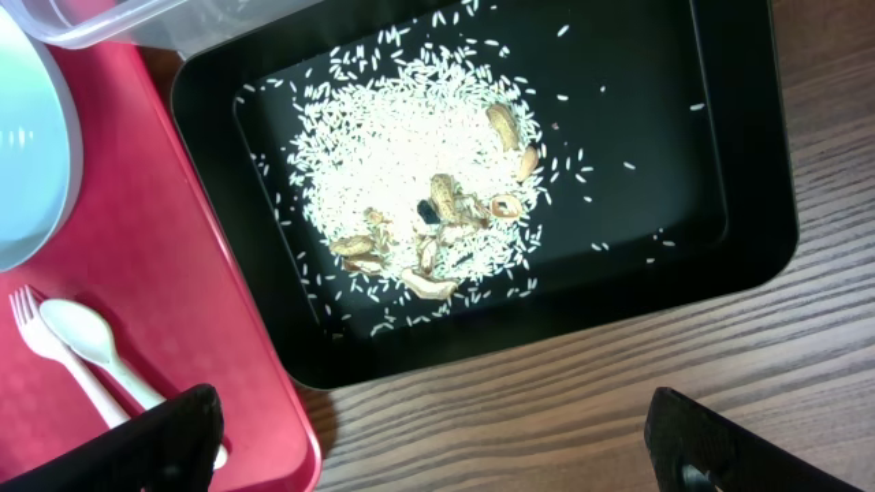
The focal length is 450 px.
1. In this picture, how far from the camera is the white utensil handle near x=107, y=407?
30.8 centimetres
2. What's the horizontal offset of the white utensil handle near x=107, y=407 from the tool tip in this view?
left by 22.9 centimetres
3. What about the red tray near x=138, y=260, within 51 centimetres of the jaw tips? (Y/N)
Y
4. Is the black tray near x=676, y=53 beyond where the jaws end up after a 30 centimetres advance along their pointing direction? (Y/N)
N
5. How far must the end effector travel sideways and vertically to aim directly at the black tray near x=676, y=53?
right by 12.2 centimetres and up by 6.7 centimetres
